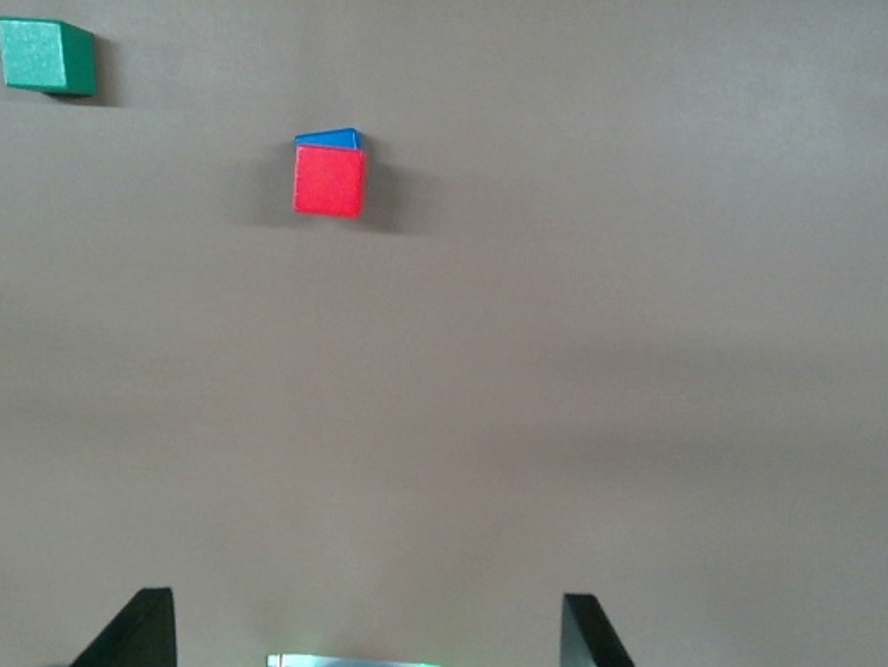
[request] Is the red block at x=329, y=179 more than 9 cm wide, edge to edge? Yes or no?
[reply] no
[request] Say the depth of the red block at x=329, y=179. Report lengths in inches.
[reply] 19.5 in
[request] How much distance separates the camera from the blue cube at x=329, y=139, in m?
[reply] 0.527 m
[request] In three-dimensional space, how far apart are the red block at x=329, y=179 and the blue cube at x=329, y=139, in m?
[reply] 0.054 m
